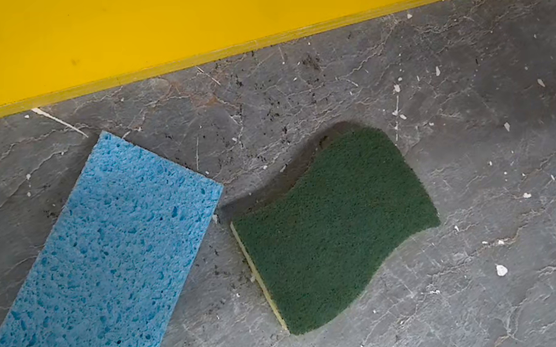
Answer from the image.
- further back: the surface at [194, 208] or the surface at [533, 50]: surface at [533, 50]
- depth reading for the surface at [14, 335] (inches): 7
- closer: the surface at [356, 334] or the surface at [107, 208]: surface at [107, 208]
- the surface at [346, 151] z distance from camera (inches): 10
